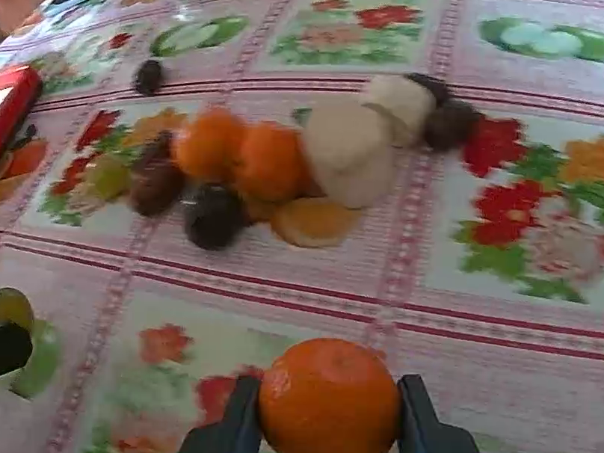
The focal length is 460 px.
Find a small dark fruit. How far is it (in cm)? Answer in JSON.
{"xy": [212, 211], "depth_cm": 18.5}
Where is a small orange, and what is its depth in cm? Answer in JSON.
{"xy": [204, 147], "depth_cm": 19.4}
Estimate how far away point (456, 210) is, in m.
0.18
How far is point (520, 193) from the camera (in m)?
0.18
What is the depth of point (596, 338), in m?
0.14
